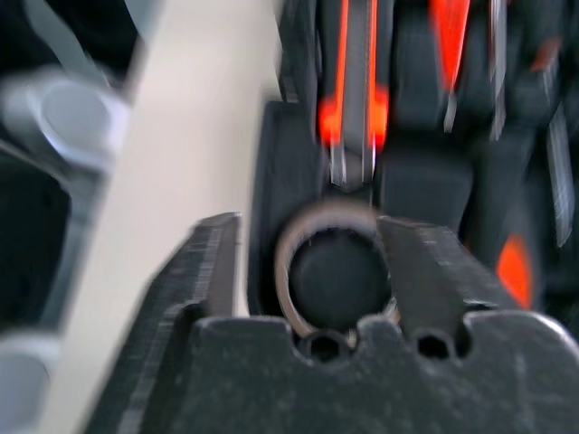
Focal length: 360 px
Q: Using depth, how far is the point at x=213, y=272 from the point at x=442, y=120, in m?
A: 0.115 meters.
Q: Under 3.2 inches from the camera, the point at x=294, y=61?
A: Nope.
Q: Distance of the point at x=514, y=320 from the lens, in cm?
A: 6.1 centimeters.
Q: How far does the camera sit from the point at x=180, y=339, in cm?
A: 6.4 centimeters.
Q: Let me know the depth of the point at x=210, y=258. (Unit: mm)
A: 73 millimeters.
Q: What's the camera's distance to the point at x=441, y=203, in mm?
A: 129 millimeters.
